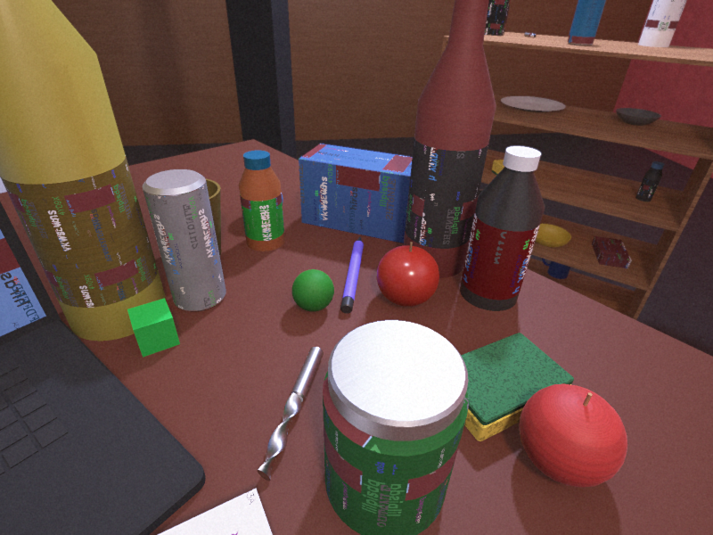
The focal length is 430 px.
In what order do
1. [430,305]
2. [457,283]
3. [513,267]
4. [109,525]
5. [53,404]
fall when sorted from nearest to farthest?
[109,525] < [53,404] < [513,267] < [430,305] < [457,283]

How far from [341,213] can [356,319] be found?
0.18m

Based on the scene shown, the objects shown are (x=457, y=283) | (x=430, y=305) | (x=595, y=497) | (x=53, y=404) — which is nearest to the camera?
(x=595, y=497)

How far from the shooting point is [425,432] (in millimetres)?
203

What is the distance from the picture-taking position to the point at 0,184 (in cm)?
151.0

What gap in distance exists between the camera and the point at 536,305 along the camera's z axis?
45.6 centimetres

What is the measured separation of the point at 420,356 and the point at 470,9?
0.31 metres

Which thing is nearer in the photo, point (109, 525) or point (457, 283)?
point (109, 525)

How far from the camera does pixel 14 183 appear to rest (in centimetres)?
31.1

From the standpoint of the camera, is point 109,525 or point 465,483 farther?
point 465,483

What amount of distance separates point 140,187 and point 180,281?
1.169ft

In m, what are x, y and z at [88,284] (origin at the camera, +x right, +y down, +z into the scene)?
(-0.227, 0.015, 0.361)

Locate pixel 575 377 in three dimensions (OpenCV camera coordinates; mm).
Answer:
(192, 96, 373)

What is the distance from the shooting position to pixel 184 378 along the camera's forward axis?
14.22 inches

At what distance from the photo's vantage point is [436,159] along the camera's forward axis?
420 millimetres

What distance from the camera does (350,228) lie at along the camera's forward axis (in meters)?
0.57

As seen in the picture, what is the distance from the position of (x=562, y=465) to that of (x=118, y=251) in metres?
0.37

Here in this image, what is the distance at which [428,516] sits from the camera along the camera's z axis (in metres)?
0.25

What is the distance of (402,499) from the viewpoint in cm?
22.8

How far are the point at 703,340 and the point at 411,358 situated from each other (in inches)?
78.85

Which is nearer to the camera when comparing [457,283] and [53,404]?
[53,404]

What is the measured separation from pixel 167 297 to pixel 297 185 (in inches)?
12.70

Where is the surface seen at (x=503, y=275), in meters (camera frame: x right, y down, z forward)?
(0.145, 0.008, 0.421)
